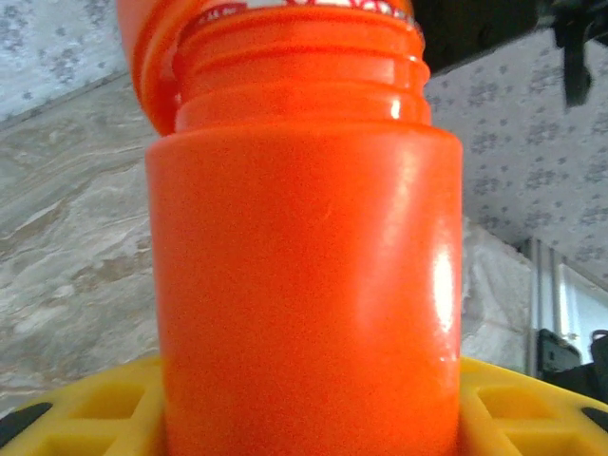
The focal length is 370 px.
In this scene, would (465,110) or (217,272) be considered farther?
(465,110)

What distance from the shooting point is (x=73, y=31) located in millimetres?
457

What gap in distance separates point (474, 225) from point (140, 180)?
0.549 m

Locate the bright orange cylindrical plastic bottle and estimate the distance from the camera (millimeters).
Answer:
[305,285], 50 millimeters

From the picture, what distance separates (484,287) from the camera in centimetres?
58.0

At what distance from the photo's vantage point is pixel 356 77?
0.053 m

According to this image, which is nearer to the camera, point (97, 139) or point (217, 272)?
point (217, 272)

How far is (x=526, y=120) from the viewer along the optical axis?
0.599 m

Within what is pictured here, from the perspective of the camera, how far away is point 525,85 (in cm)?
56.9

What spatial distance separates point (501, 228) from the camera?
73.6 cm

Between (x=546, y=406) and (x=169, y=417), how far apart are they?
0.062m

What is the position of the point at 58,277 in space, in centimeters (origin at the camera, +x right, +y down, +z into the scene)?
(-24.3, 4.8, 35.8)

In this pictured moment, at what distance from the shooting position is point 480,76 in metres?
0.587

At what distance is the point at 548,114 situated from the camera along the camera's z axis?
0.581m

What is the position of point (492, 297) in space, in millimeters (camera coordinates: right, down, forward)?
(285, 107, 573)

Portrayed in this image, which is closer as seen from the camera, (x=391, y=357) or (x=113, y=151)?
(x=391, y=357)

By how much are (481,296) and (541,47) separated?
375 mm

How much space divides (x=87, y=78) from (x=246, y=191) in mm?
595
